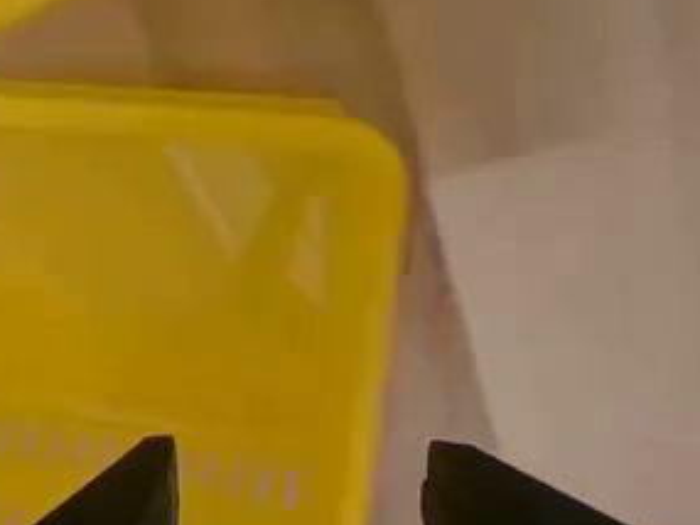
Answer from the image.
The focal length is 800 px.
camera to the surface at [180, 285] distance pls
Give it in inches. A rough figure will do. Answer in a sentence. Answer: The camera is separated from the surface at [180, 285] by 7 inches.
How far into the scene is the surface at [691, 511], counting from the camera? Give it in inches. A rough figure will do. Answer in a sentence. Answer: From the look of it, the surface at [691, 511] is 8 inches from the camera.
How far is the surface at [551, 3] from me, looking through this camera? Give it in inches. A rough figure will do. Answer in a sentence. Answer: Relative to the camera, the surface at [551, 3] sits at a depth of 6 inches.
